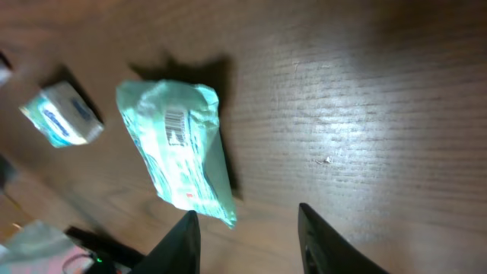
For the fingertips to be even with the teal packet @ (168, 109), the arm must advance 2 inches.
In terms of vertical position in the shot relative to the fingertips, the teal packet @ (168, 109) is further up.
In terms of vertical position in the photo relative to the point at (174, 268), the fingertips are further up.
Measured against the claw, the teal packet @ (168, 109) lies left.
